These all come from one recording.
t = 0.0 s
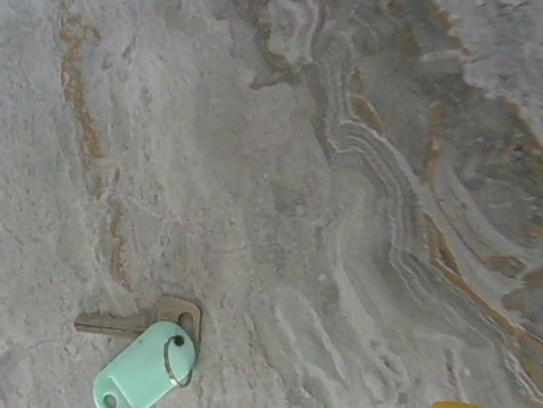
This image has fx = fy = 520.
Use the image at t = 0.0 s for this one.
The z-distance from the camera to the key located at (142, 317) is 189 mm.
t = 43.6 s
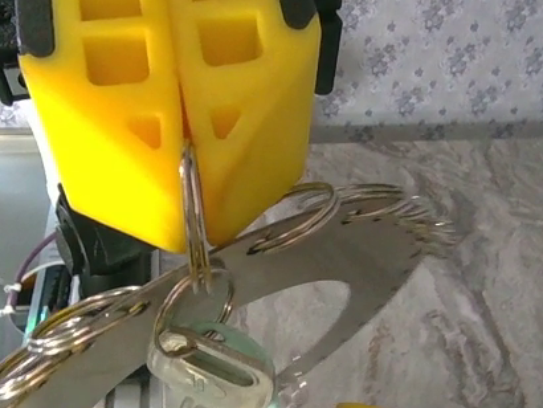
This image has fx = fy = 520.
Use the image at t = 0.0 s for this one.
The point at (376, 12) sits 185 mm from the camera.
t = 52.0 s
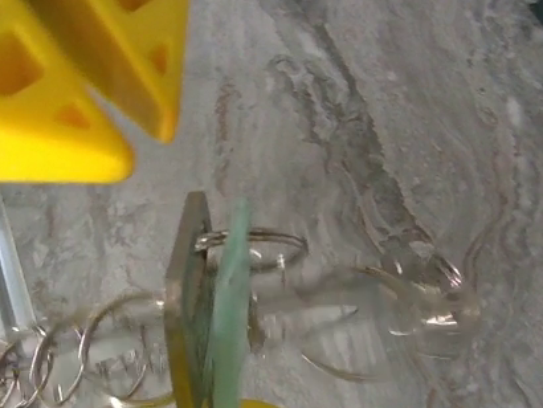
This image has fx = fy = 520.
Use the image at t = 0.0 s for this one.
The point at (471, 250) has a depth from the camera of 169 mm.
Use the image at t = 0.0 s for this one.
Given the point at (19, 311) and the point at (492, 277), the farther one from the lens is the point at (19, 311).
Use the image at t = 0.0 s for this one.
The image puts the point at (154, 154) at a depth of 198 mm.
